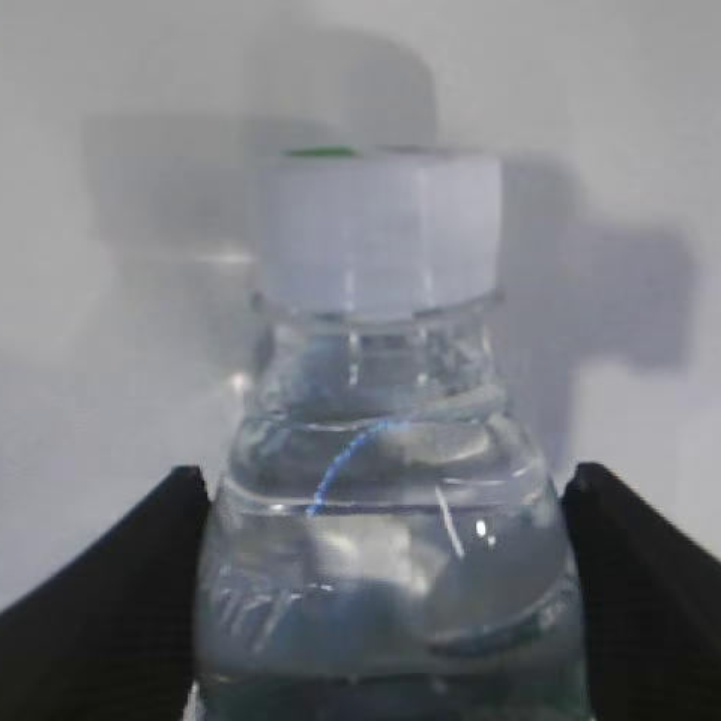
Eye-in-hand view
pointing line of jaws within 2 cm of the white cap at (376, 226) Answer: no
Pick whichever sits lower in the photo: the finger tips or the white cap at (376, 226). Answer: the finger tips
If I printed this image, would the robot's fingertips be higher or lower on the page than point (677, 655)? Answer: higher
